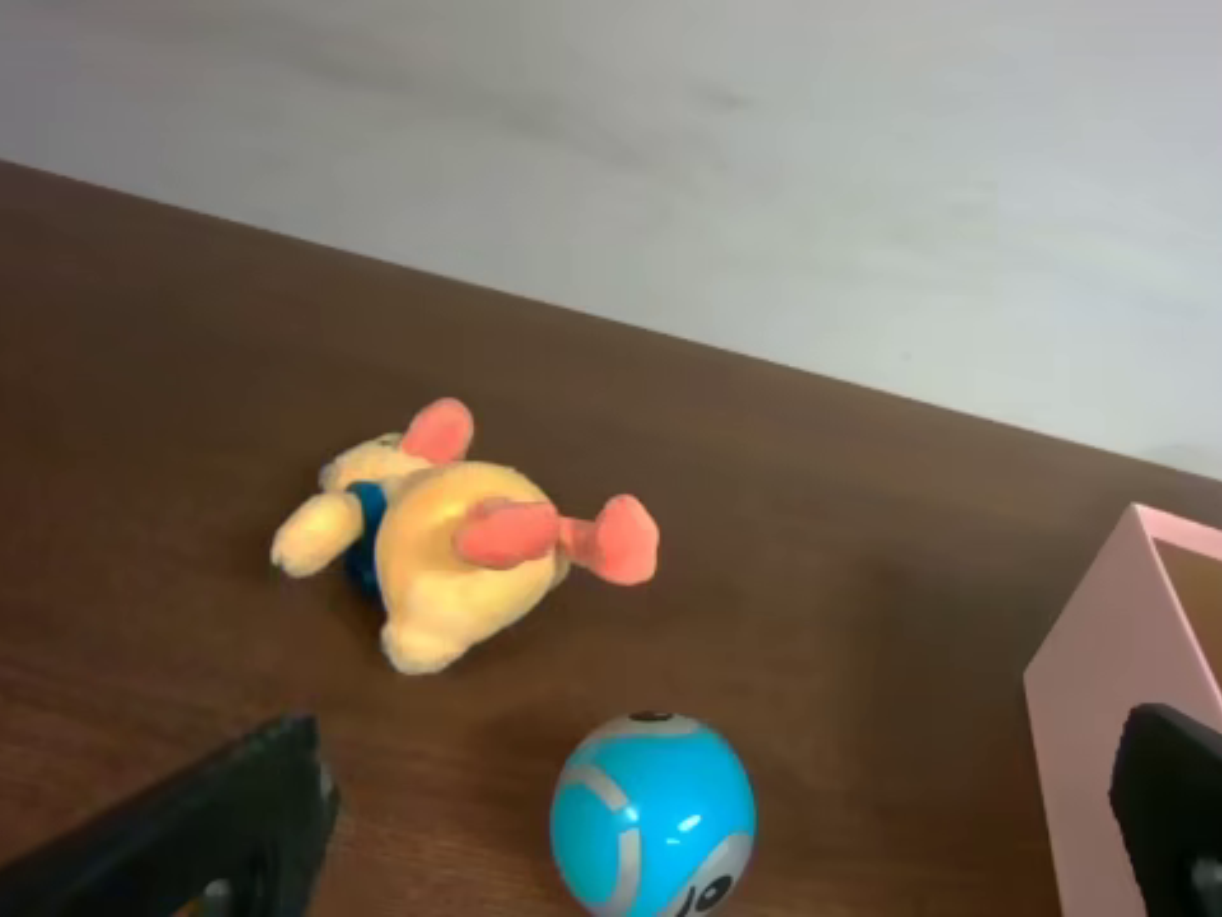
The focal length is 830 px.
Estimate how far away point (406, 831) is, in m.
0.25
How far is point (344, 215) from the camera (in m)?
0.58
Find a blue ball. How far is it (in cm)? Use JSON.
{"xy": [653, 798], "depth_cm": 21.5}
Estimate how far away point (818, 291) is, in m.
0.59
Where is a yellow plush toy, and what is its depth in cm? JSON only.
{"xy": [449, 533], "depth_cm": 27.6}
